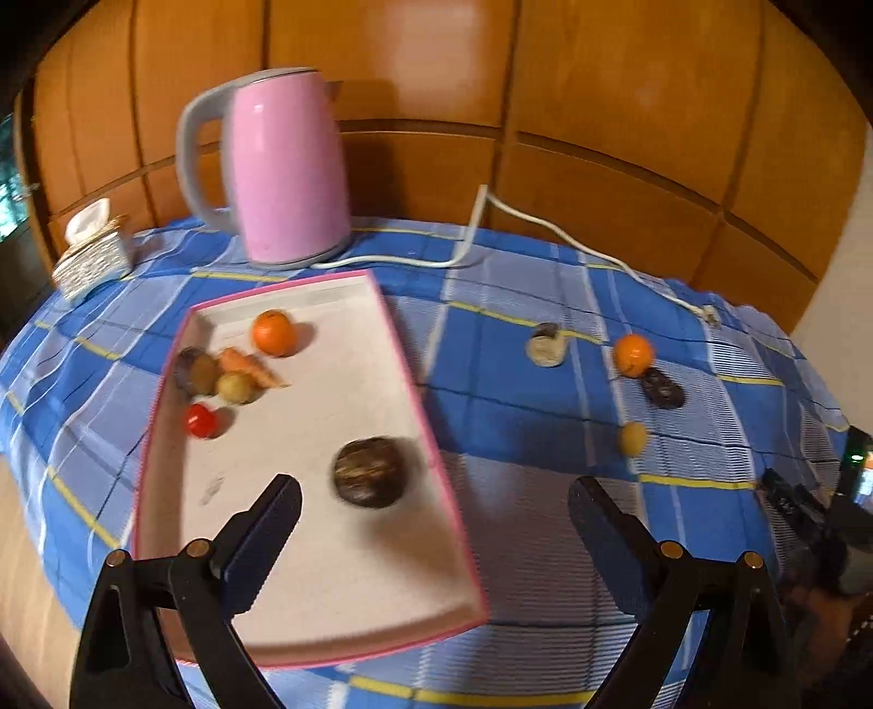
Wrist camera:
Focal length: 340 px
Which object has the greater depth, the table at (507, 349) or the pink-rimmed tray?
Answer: The table is the farther one.
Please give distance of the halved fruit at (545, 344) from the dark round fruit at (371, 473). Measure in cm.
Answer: Roughly 17.9 centimeters.
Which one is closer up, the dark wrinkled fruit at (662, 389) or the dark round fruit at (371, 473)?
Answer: The dark round fruit is nearer the lens.
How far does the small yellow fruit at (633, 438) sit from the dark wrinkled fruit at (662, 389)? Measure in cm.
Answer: Looks like 6.9 centimeters.
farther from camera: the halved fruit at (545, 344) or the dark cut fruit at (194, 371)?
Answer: the halved fruit
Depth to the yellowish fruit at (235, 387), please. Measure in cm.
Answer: Estimated at 21.1 centimeters.
